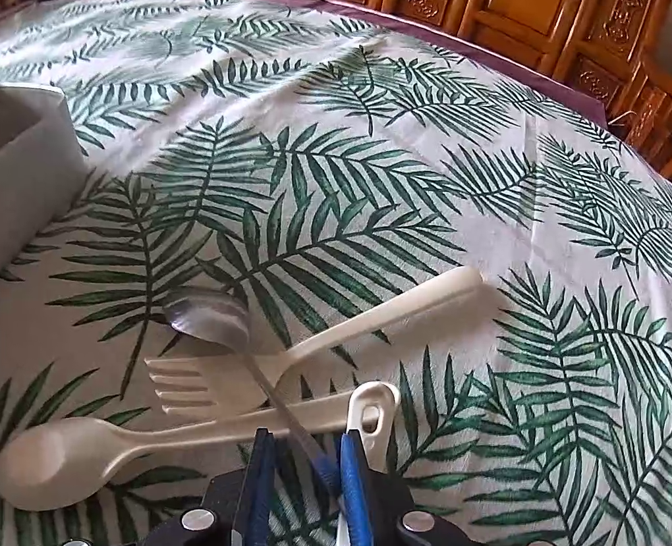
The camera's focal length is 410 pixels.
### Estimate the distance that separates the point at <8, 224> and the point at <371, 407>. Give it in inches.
7.1 inches.

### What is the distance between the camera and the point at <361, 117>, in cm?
27.0 centimeters.

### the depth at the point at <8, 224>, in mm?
145 millimeters.

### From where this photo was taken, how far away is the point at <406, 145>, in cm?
25.5 centimeters.

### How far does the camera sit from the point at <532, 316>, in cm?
18.2 centimeters.

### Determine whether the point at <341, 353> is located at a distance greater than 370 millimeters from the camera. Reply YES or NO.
NO.

